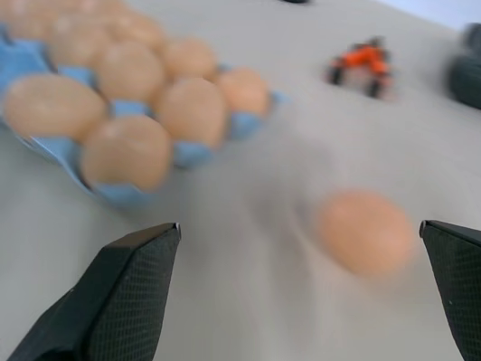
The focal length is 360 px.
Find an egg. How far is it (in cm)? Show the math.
Location: (129, 149)
Endpoints: (84, 146), (171, 156)
Size in pixels = sqrt((171 - 84)**2 + (156 - 146)**2) = 88 px
Physical size ~ 4.2 cm
Distance = focal length * physical size / size in pixels = 360 * 4.2 / 88 = 17.2 cm
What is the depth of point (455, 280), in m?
0.085
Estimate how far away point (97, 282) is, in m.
0.064
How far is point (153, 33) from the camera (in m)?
0.272
